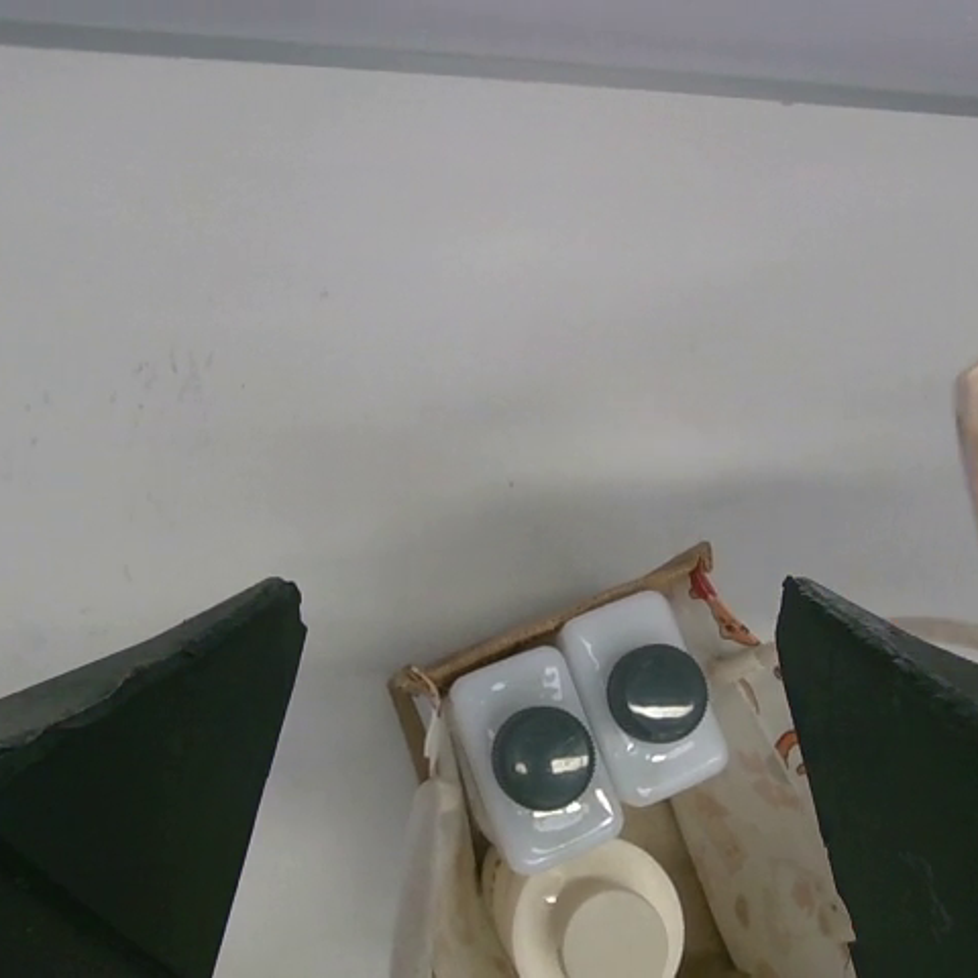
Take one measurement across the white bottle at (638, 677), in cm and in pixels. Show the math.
Physical span ≈ 7.4 cm
Opposite edges: (611, 603), (681, 790)
Apparent span = √((681 − 611)² + (790 − 603)²) = 200 px
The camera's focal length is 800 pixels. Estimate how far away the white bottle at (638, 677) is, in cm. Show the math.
Depth = focal length × physical span ÷ apparent span = 800 × 7.4 ÷ 200 = 29.6 cm
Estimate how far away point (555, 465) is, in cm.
49.6
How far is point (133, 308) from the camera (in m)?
0.48
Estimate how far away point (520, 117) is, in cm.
56.8
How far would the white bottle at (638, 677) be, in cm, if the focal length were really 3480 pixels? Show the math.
Depth = focal length × physical span ÷ apparent span = 3480 × 7.4 ÷ 200 = 128.8 cm
